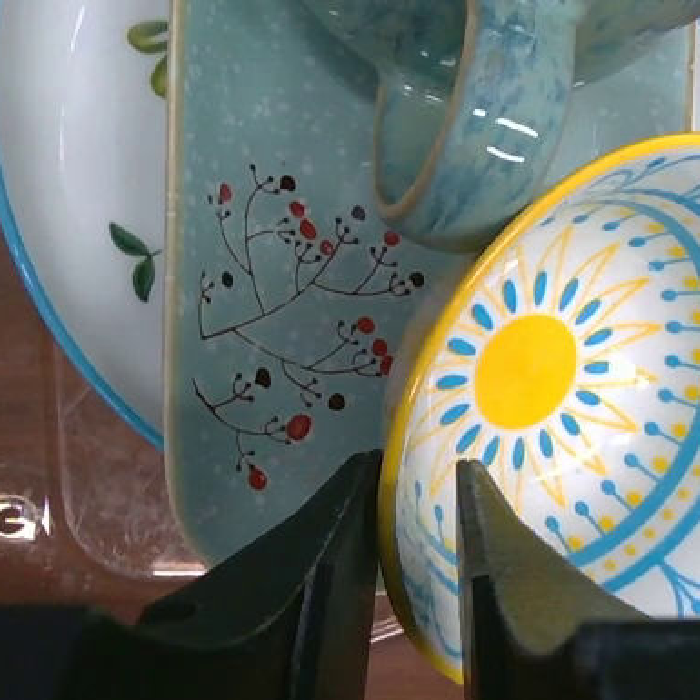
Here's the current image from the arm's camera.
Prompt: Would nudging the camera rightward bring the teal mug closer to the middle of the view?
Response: Yes.

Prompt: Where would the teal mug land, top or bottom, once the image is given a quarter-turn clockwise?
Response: Bottom.

